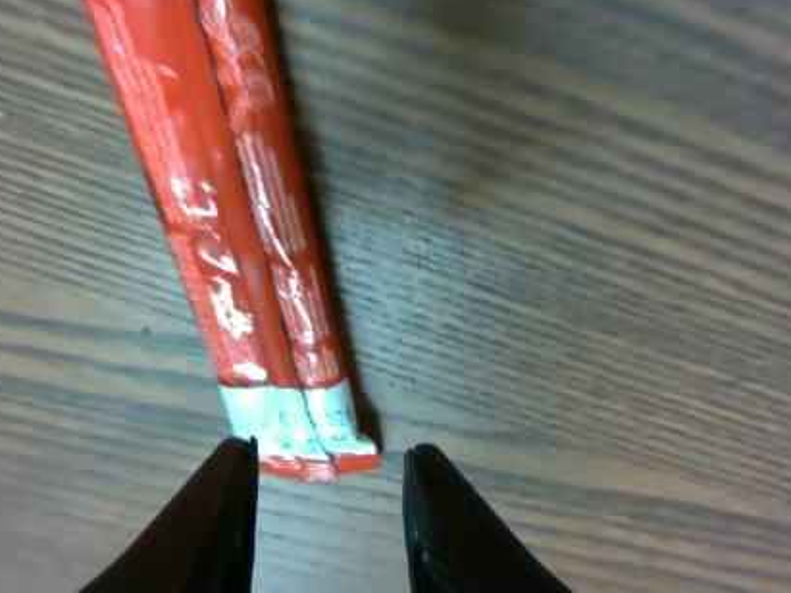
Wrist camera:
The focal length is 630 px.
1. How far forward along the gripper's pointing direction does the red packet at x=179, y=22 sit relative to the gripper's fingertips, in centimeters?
Roughly 3.2cm.
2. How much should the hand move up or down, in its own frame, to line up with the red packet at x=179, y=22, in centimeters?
Up: 6.2cm.
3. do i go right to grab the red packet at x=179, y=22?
no
